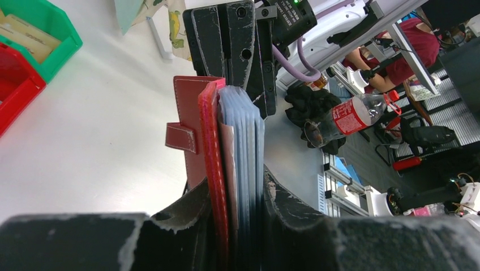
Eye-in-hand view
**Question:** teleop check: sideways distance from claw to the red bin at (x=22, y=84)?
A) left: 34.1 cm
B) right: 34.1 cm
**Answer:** A

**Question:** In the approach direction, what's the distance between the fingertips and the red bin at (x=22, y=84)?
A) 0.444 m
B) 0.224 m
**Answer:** B

